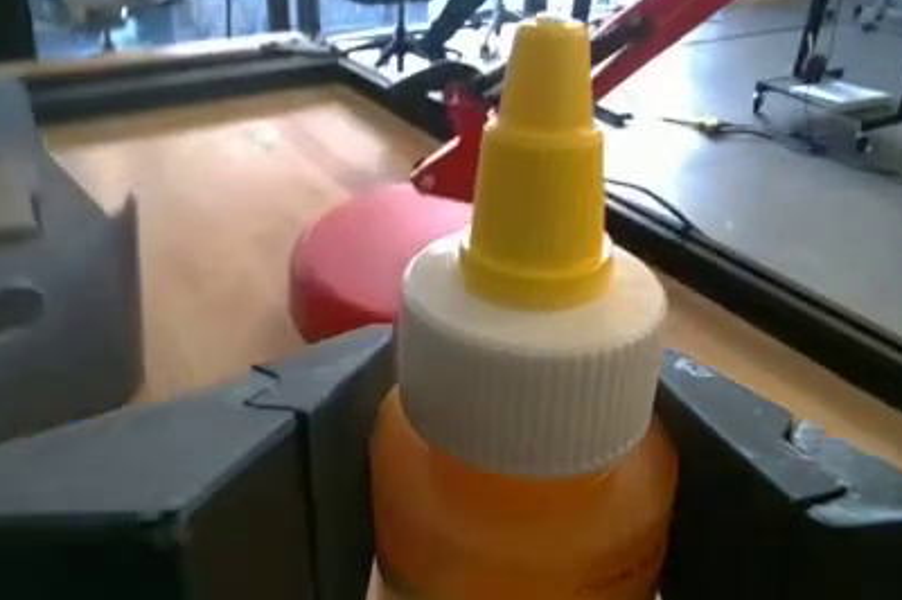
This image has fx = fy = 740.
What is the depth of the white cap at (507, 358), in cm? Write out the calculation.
True size ≈ 2.5 cm
Edge pixels: (398, 349), (658, 371)
Size in pixels = √((658 − 398)² + (371 − 349)²) = 261 px
Distance from the camera = focal length × true size ÷ size in pixels = 740 × 2.5 ÷ 261 = 7.1 cm
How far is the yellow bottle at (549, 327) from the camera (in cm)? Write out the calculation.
True size ≈ 2.5 cm
Edge pixels: (398, 327), (659, 327)
Size in pixels = 659 − 398 = 261 px
Distance from the camera = focal length × true size ÷ size in pixels = 740 × 2.5 ÷ 261 = 7.1 cm
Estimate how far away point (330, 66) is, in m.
0.640
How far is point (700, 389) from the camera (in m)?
0.083
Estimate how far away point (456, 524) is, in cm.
7.1
